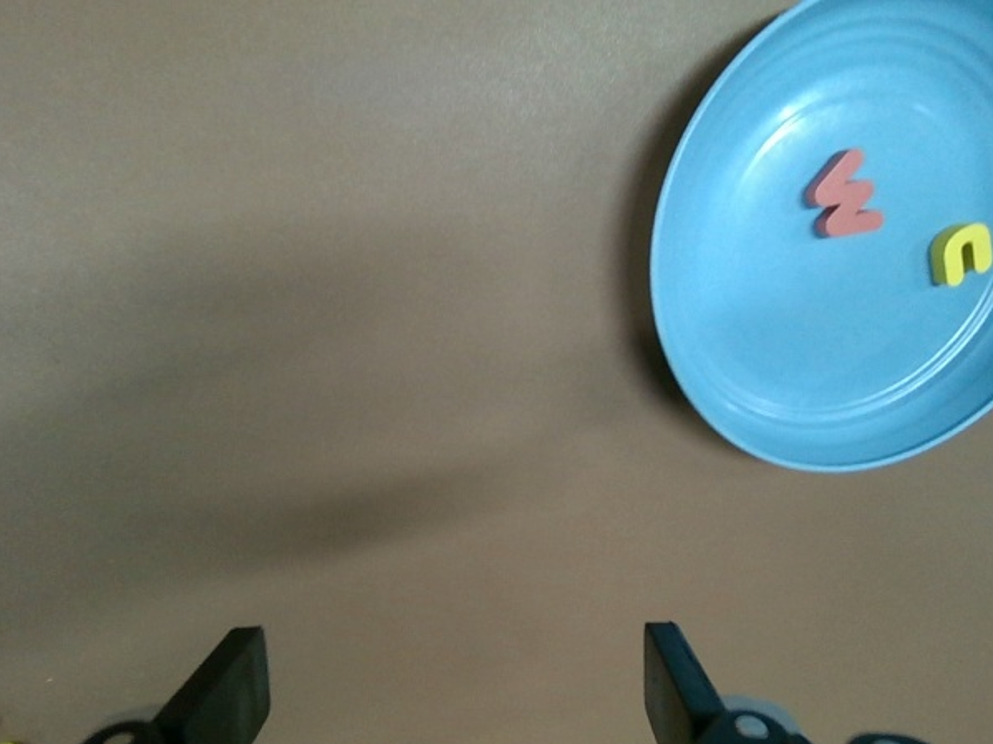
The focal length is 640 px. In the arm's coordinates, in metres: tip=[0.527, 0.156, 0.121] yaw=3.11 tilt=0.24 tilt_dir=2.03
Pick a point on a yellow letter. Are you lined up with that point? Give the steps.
Yellow letter: at (962, 254)
Where the gripper would land: (438, 445)
Gap right in the picture ~ 0.236 m
Gap up in the picture ~ 0.078 m
Picture right, in the arm's axes = (cos(yaw), sin(yaw)) = (cos(3.11), sin(3.11)) = (-1.000, 0.032)
Picture up, in the arm's axes = (-sin(yaw), cos(yaw)) = (-0.032, -1.000)
Move = gap right * picture right + gap up * picture up = 0.236 * (-1.000, 0.032) + 0.078 * (-0.032, -1.000) = (-0.238, -0.070) m
New position = tip + move = (0.527, 0.156) + (-0.238, -0.070) = (0.289, 0.086) m
Distance to move = sqrt((-0.238)**2 + (-0.070)**2) = 0.248 m
Lined up (within 0.02 m)? 0.248 >= 0.02, so no
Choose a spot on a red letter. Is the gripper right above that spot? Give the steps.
Red letter: at (846, 196)
Where the gripper would land: (438, 445)
Gap right in the picture ~ 0.169 m
Gap up in the picture ~ 0.104 m
Picture right, in the arm's axes = (cos(yaw), sin(yaw)) = (cos(3.11), sin(3.11)) = (-1.000, 0.032)
Picture up, in the arm's axes = (-sin(yaw), cos(yaw)) = (-0.032, -1.000)
Move = gap right * picture right + gap up * picture up = 0.169 * (-1.000, 0.032) + 0.104 * (-0.032, -1.000) = (-0.172, -0.099) m
New position = tip + move = (0.527, 0.156) + (-0.172, -0.099) = (0.355, 0.057) m
Distance to move = sqrt((-0.172)**2 + (-0.099)**2) = 0.198 m
Lined up (within 0.02 m)? 0.198 >= 0.02, so no
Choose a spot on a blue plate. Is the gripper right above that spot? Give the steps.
Blue plate: at (761, 332)
Where the gripper would land: (438, 445)
Gap right in the picture ~ 0.144 m
Gap up in the picture ~ 0.047 m
Picture right, in the arm's axes = (cos(yaw), sin(yaw)) = (cos(3.11), sin(3.11)) = (-1.000, 0.032)
Picture up, in the arm's axes = (-sin(yaw), cos(yaw)) = (-0.032, -1.000)
Move = gap right * picture right + gap up * picture up = 0.144 * (-1.000, 0.032) + 0.047 * (-0.032, -1.000) = (-0.146, -0.042) m
New position = tip + move = (0.527, 0.156) + (-0.146, -0.042) = (0.381, 0.114) m
Distance to move = sqrt((-0.146)**2 + (-0.042)**2) = 0.152 m
Lined up (within 0.02 m)? 0.152 >= 0.02, so no
